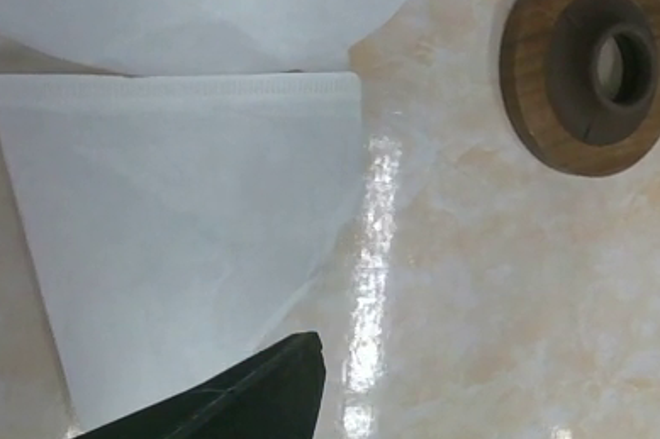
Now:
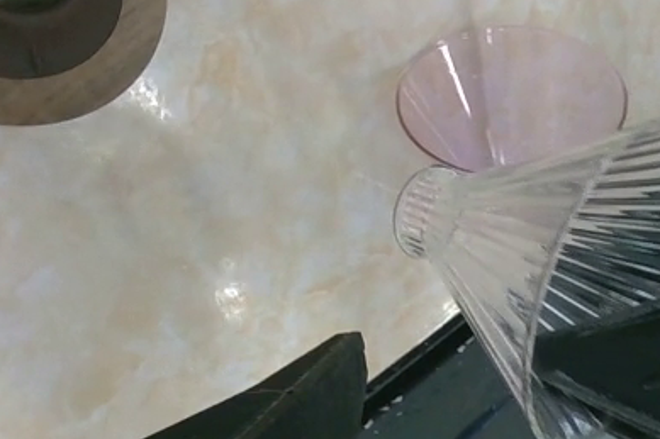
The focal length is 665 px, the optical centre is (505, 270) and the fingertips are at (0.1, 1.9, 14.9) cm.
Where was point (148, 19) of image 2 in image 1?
[649, 137]
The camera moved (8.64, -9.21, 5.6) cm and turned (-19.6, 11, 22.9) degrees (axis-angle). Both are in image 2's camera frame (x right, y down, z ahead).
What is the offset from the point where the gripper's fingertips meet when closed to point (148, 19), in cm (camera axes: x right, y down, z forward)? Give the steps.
Match in image 1: (649, 137)
Lens distortion: small
With the camera's turn undone = (649, 137) rotated by (19.6, -11, -22.9) degrees = (412, -146)
Shift in x = 412 - 148 = 264 px
Pixels from centre = 412 - 505 = -93 px
Depth = (focal length * move right - pixels from centre * move ahead) / shift = (665 * 8.64 - (-93) * 5.6) / 264 = (5745.6 - (-520.8)) / 264 = 6266.4 / 264 = 23.7 cm
Right of the camera ≈ -12.9 cm
Down from the camera ≈ -9.1 cm
Offset = (right, down, depth) - fingertips = (-12.9, -9.1, 23.7) - (0.1, 1.9, 14.9) = (-13.0, -11.0, 8.8) cm
If I closed now, would that point be between the fingertips? no
